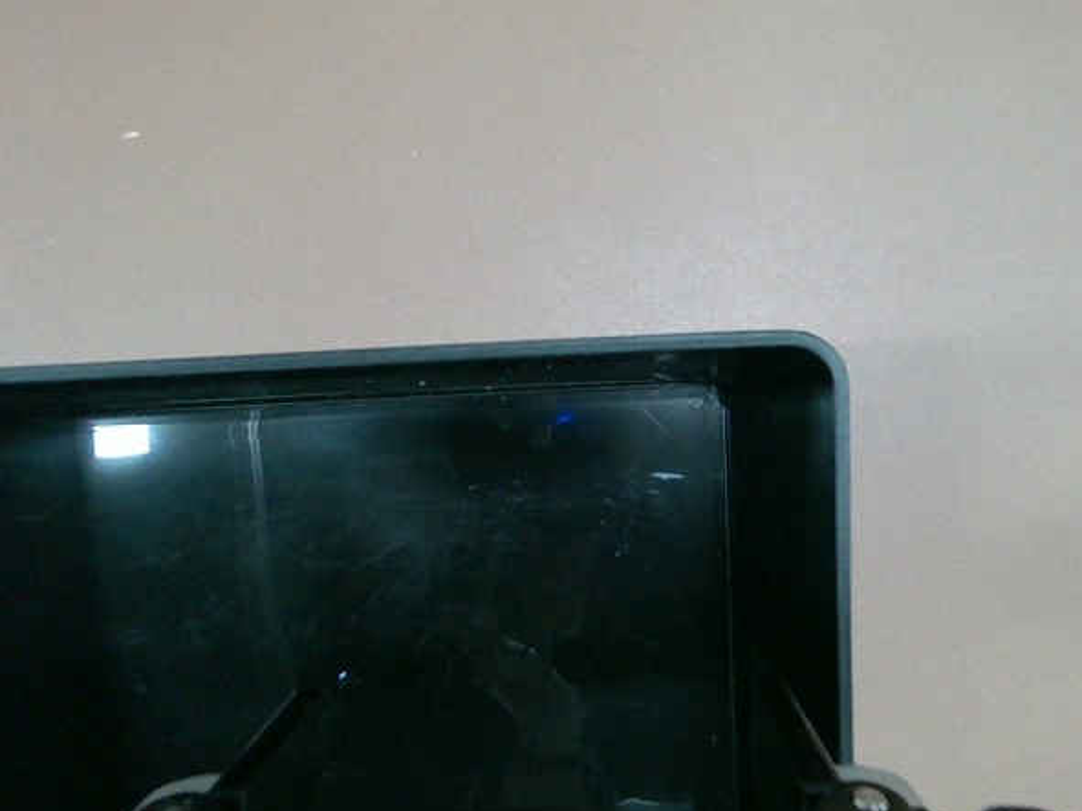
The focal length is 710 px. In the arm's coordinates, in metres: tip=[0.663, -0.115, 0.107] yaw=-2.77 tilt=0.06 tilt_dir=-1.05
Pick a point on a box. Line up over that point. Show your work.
Box: pixel (550, 348)
Going straight down, the gripper lands at: (562, 580)
Gap right in the picture ≈ 0.003 m
Gap up in the picture ≈ 0.080 m
Picture right, in the arm's axes = (cos(yaw), sin(yaw)) = (cos(-2.77), sin(-2.77)) = (-0.932, -0.363)
Picture up, in the arm's axes = (-sin(yaw), cos(yaw)) = (0.363, -0.932)
Move = gap right * picture right + gap up * picture up = 0.003 * (-0.932, -0.363) + 0.080 * (0.363, -0.932) = (0.026, -0.076) m
Target = tip + move = (0.663, -0.115) + (0.026, -0.076) = (0.689, -0.191) m
Length of the move = sqrt(0.026^2 + (-0.076)^2) = 0.080 m
Lined up already (within 0.02 m)? 0.080 >= 0.02, so no
